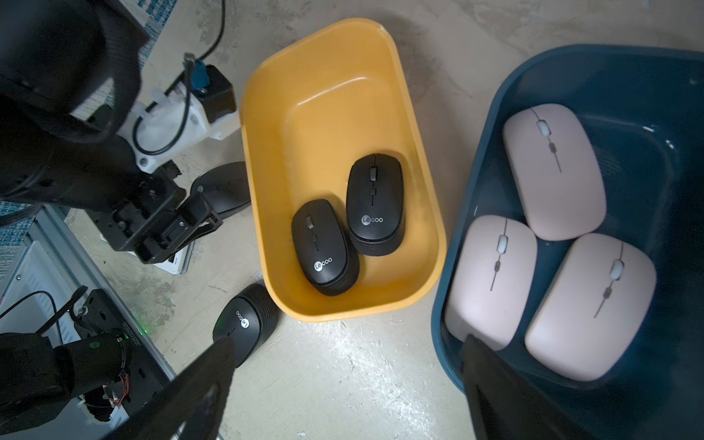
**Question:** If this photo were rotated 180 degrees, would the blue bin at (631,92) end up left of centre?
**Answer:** yes

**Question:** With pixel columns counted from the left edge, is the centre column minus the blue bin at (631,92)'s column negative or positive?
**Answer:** negative

